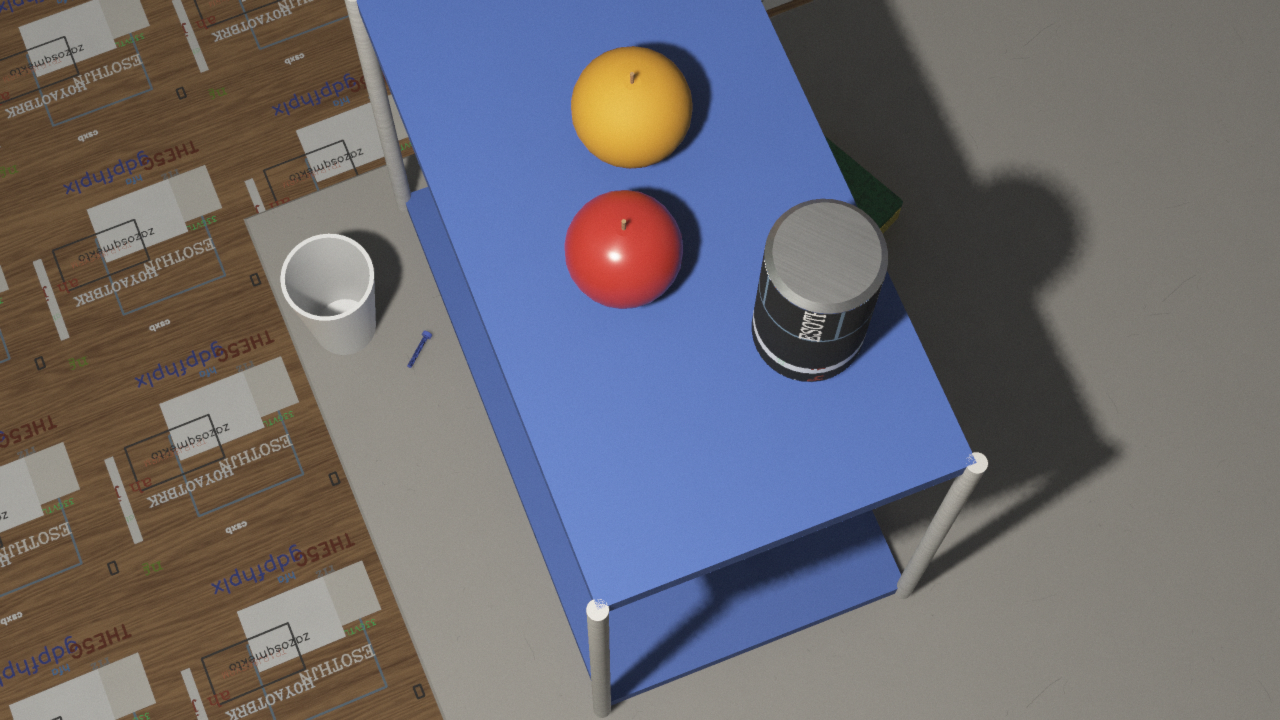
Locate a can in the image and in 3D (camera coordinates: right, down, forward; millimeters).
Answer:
[818, 289], at (94, -37, 1093)

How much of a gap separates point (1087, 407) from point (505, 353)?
535 millimetres

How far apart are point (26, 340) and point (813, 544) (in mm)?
1239

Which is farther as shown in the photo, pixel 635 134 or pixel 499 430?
pixel 499 430

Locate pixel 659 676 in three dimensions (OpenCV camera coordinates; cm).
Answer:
(1.4, 22.3, 146.2)

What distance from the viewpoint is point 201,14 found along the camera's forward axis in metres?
2.54

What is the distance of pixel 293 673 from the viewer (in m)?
2.27

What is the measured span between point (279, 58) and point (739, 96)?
136.6cm

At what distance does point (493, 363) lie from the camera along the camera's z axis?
153.7 centimetres

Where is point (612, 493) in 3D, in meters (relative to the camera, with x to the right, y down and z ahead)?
(-0.016, 0.076, 1.181)

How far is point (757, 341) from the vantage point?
3.918ft

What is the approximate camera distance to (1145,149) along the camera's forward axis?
161.7 centimetres

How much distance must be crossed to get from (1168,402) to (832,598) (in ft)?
0.98

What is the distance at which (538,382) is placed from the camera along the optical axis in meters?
1.20

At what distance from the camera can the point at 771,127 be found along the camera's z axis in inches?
49.52

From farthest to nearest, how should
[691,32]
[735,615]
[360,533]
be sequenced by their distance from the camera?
[360,533], [735,615], [691,32]

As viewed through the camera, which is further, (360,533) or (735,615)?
(360,533)

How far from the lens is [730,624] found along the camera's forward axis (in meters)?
1.47
